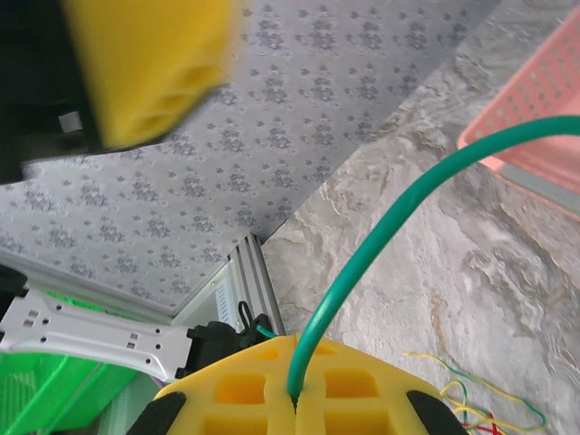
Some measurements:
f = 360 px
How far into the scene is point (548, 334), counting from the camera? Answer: Its depth is about 310 mm.
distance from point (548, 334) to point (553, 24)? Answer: I'd say 401 mm.
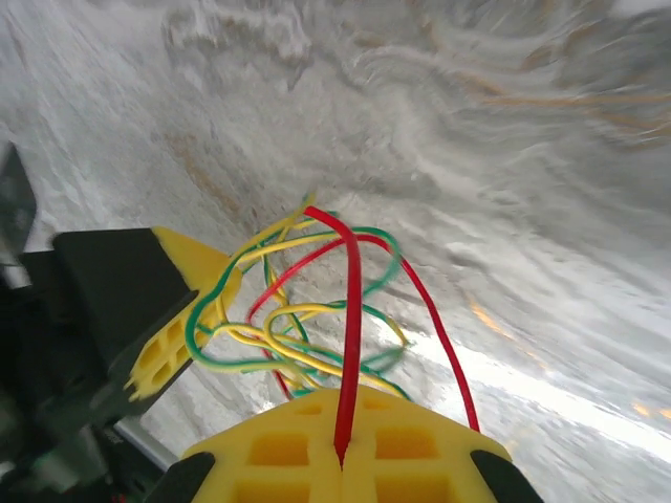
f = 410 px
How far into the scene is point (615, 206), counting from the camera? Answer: Its depth is about 128 mm.
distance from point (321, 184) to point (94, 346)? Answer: I'd say 109 mm.
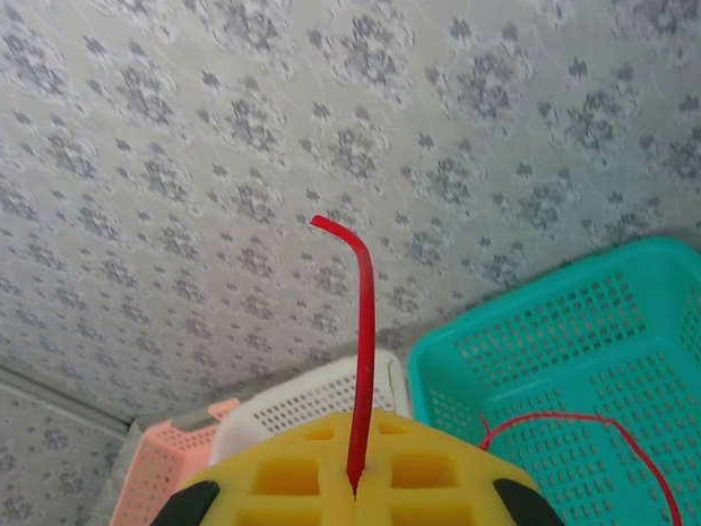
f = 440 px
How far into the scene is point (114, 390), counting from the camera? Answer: Its depth is about 817 mm.
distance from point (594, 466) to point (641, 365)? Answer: I'd say 108 mm.
